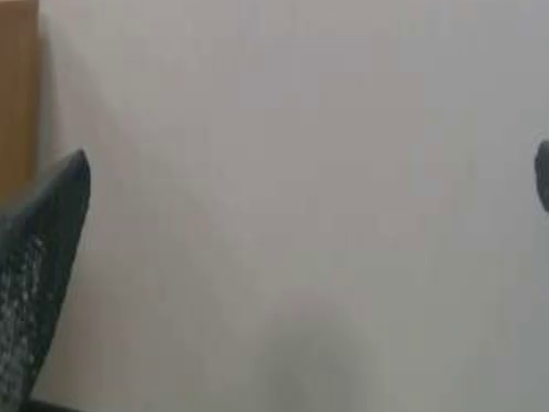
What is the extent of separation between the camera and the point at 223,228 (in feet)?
2.084

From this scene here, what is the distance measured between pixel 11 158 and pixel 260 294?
0.301 m

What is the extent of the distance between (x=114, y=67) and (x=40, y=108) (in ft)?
0.315

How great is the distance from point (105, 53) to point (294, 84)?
21.1 centimetres

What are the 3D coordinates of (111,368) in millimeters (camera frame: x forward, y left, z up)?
(691, 207, -153)

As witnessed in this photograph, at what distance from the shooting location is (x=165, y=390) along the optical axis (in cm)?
69.6

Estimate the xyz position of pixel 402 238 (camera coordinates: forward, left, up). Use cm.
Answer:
(63.0, -14.8, -2.7)

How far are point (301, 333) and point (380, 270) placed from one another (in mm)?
114

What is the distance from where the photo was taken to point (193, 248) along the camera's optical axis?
643 millimetres

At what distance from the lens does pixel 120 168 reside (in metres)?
0.620

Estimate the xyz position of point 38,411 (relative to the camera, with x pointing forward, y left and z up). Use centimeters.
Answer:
(70.2, 30.5, -19.8)

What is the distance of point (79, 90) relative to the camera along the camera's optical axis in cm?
59.8

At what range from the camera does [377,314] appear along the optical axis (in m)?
0.657

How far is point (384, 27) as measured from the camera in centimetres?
56.3

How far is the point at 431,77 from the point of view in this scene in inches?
22.67

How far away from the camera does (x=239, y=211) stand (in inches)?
24.77

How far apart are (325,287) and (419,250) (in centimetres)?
11.5

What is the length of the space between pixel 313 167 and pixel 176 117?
6.30 inches
